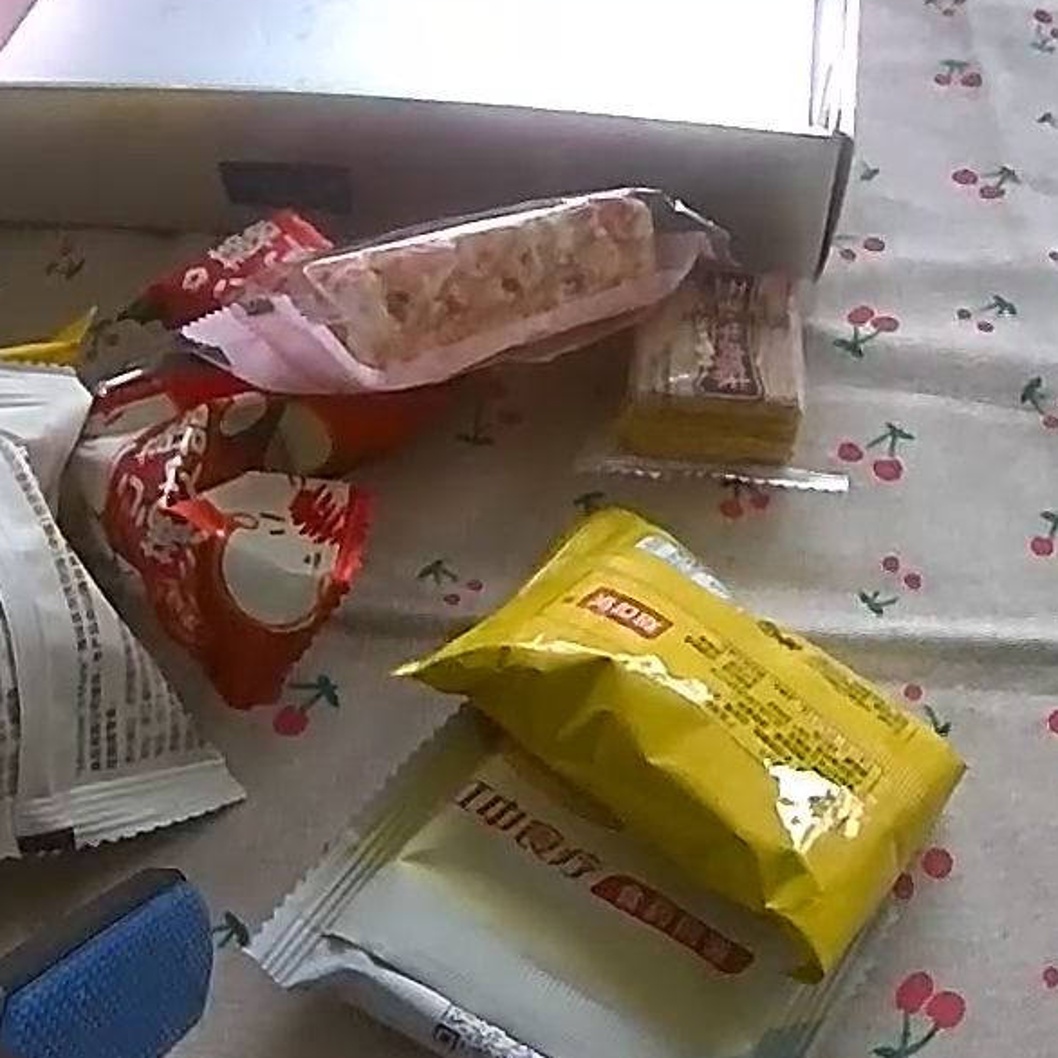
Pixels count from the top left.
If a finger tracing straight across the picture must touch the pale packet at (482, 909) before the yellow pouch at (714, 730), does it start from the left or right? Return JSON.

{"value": "left"}

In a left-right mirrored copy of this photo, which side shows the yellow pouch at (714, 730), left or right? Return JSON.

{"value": "left"}

